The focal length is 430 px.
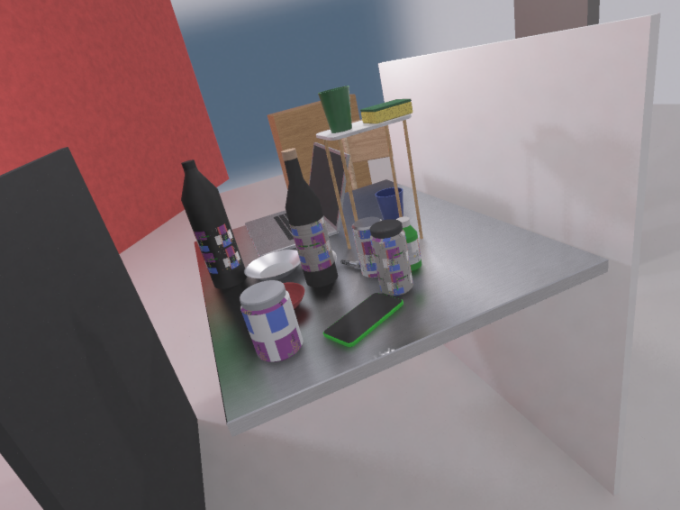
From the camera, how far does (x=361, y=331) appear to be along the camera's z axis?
2.489 ft

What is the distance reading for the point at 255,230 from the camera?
138.6cm

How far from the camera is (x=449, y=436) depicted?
1.367 meters

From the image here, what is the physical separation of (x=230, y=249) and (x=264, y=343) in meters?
0.380

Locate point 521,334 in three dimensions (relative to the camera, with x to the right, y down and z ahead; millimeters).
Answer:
(522, 230, 1243)

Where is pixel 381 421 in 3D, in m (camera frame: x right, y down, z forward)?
(0.143, 0.576, 1.482)

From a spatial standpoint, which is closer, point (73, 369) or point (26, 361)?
point (26, 361)

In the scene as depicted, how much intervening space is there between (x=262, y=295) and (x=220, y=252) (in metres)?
0.355

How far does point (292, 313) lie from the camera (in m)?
0.735

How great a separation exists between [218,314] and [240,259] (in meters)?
0.172

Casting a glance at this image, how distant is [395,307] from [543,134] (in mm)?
498

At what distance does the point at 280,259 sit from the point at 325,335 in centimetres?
40.4

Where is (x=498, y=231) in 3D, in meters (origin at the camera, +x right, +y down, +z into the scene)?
(0.376, -0.056, 1.024)

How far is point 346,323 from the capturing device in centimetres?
79.0

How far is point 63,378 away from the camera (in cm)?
70.6

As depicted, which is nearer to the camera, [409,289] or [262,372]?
[262,372]

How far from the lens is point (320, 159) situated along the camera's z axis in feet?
4.573

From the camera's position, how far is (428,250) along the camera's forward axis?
1.013m

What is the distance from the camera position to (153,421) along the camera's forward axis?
43.69 inches

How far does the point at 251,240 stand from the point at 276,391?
717 mm
